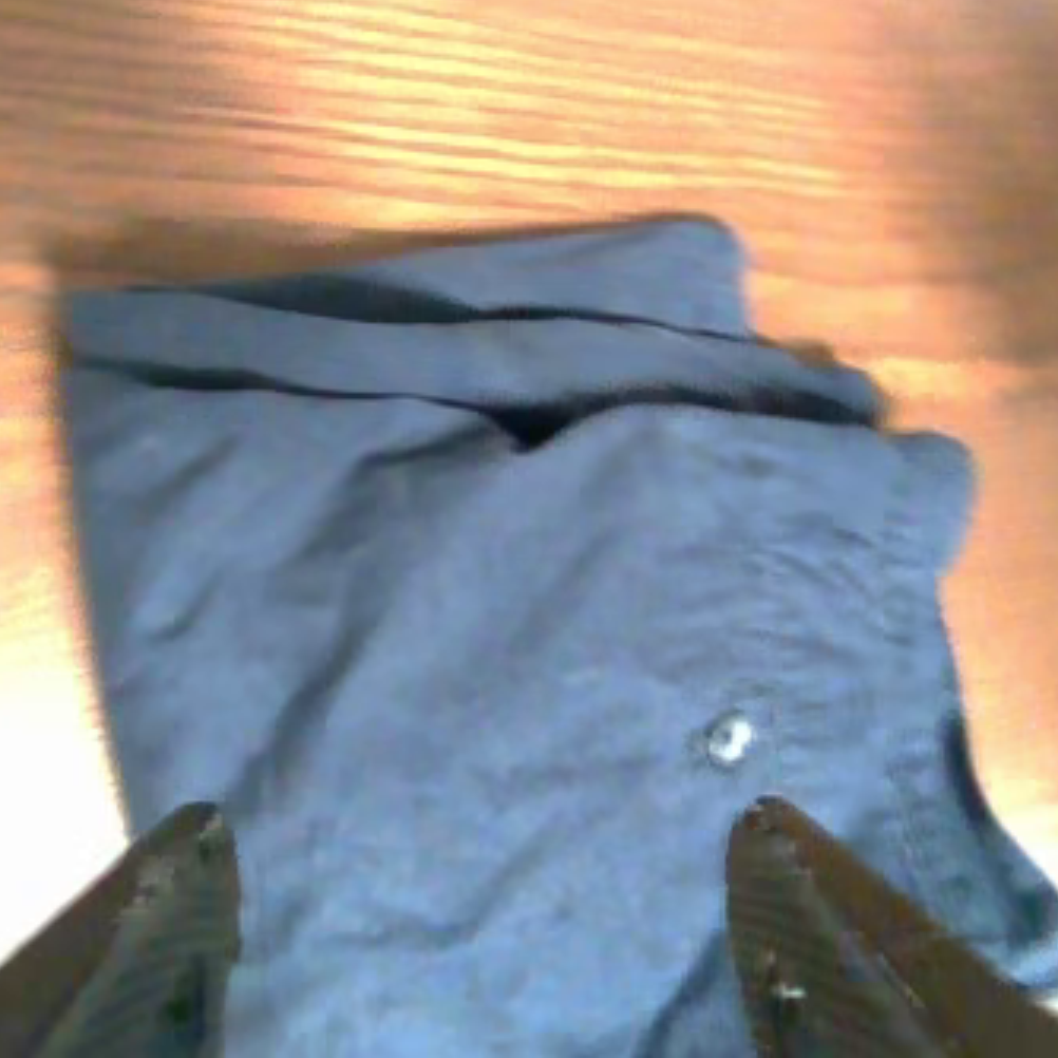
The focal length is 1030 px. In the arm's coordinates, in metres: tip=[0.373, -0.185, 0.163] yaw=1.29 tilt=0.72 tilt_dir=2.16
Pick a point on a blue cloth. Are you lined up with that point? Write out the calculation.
Blue cloth: at (502, 530)
Going straight down, the gripper lands at: (143, 685)
Offset right in the image ~ 0.082 m
Offset up in the image ~ 0.035 m
Image right, in the arm's axes = (cos(yaw), sin(yaw)) = (cos(1.29), sin(1.29)) = (0.277, 0.961)
Image up, in the arm's axes = (-sin(yaw), cos(yaw)) = (-0.961, 0.277)
Move = offset right * image right + offset up * image up = 0.082 * (0.277, 0.961) + 0.035 * (-0.961, 0.277) = (-0.011, 0.088) m
Goal = tip + move = (0.373, -0.185) + (-0.011, 0.088) = (0.362, -0.097) m
Distance to move = sqrt((-0.011)**2 + 0.088**2) = 0.089 m
Lined up (within 0.02 m)? 0.089 >= 0.02, so no
